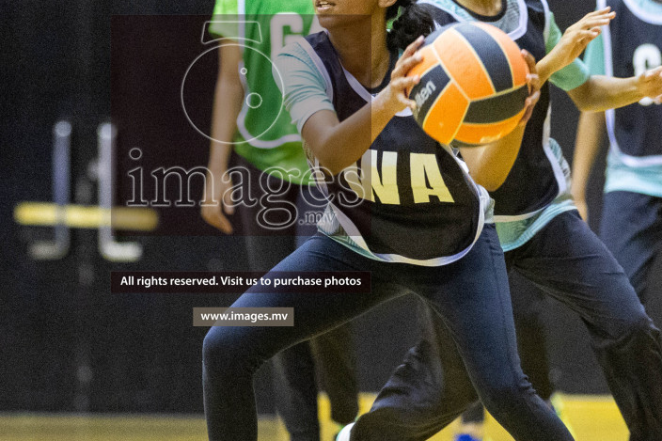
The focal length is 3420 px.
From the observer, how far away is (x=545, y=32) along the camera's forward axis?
827cm

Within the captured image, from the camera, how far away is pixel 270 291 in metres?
7.10

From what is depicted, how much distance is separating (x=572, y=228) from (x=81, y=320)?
1026 cm

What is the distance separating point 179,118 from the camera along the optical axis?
60.8 ft

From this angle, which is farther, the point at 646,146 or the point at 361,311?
the point at 646,146

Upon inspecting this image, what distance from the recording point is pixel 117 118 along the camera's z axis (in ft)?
60.2

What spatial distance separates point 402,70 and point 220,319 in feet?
3.97

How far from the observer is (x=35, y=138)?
18.5m

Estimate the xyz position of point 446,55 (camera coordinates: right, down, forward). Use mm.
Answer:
(226, -323, 6715)

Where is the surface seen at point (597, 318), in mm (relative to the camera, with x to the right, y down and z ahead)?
(651, 239, 8384)

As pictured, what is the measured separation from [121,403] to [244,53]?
757 cm

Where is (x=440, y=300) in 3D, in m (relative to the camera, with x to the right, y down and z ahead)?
(0.23, 0.17, 7.11)

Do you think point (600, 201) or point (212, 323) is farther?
point (600, 201)

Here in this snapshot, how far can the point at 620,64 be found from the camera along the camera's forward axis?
11.4 meters

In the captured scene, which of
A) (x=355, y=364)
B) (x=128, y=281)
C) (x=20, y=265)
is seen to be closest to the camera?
(x=355, y=364)

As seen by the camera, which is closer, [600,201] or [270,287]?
[270,287]

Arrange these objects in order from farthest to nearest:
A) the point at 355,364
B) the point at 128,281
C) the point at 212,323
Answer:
the point at 128,281 > the point at 355,364 > the point at 212,323

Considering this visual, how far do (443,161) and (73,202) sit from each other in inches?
447

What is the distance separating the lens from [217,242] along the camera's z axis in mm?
18135

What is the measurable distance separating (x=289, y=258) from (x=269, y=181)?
4034 millimetres

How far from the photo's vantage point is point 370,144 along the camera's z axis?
694 centimetres

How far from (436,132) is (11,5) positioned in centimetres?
1194

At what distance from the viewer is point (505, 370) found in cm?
699
